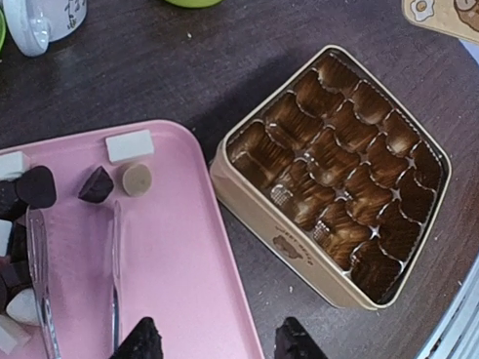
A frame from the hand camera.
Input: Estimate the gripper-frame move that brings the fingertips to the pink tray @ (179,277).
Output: left by 2.9cm, down by 9.1cm and forward by 11.8cm
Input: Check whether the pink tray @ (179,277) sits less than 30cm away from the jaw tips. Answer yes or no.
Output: yes
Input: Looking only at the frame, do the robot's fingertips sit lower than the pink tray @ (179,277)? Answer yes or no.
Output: yes
